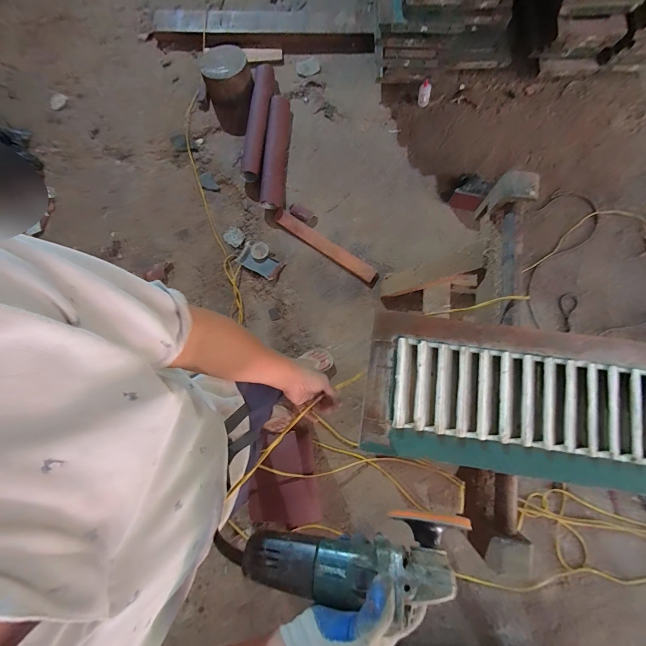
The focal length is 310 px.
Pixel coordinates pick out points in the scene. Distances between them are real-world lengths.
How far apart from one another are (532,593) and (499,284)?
131.0cm

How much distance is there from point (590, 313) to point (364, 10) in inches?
79.76

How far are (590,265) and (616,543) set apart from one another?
1174 mm

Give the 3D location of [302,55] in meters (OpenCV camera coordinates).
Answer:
(-0.118, -1.514, 1.750)

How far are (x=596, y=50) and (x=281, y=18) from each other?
1703 millimetres

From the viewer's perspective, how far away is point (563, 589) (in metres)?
1.23

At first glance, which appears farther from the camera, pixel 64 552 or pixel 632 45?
pixel 632 45

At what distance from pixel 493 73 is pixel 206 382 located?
2195 mm

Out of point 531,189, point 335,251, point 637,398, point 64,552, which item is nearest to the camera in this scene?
point 64,552

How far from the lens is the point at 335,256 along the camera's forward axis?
1.48 meters

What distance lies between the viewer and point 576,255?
1466mm

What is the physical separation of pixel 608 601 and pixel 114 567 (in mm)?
1838

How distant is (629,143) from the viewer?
1603 mm

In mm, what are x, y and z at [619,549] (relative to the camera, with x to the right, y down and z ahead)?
(1180, 899, 1231)

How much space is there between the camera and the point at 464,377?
61.4cm

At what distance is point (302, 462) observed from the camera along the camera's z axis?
1.29m

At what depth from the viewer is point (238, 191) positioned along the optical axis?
1574 millimetres

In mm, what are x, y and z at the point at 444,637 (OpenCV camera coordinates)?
(467, 1209, 1192)

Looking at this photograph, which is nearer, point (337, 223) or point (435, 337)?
point (435, 337)

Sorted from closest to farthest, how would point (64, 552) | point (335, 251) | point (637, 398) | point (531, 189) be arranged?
1. point (64, 552)
2. point (637, 398)
3. point (531, 189)
4. point (335, 251)

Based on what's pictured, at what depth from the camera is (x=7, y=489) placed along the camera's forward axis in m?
0.17

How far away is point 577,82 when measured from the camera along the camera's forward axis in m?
1.69
